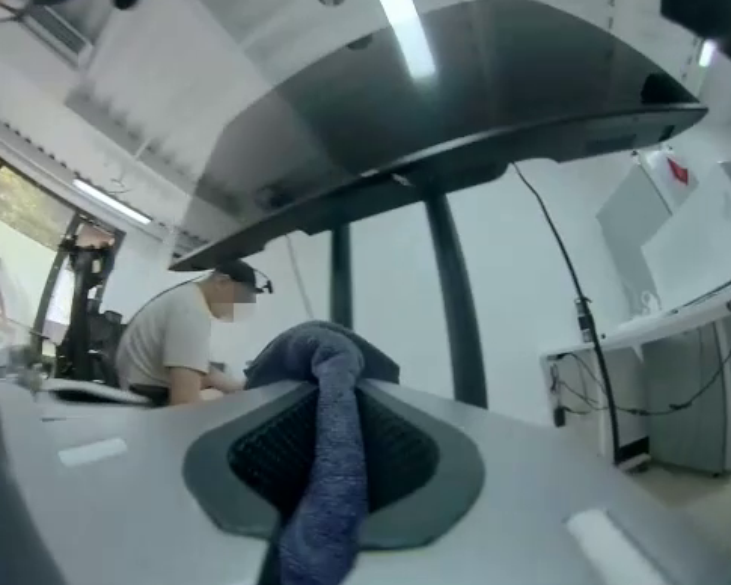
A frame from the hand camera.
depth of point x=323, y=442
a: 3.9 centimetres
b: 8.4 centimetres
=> b
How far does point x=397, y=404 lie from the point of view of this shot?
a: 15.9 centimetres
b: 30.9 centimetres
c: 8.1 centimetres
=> c
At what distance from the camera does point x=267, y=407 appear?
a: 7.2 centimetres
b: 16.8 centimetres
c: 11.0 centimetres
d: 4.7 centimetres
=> a
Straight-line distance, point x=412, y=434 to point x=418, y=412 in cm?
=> 0.9 centimetres
